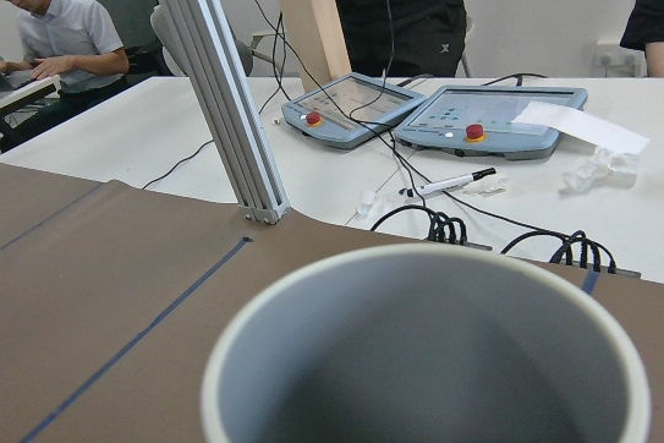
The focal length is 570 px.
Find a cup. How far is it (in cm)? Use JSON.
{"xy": [400, 378], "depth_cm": 15.3}
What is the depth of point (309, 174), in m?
1.035
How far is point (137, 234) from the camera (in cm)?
78.6
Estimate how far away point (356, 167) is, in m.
1.017
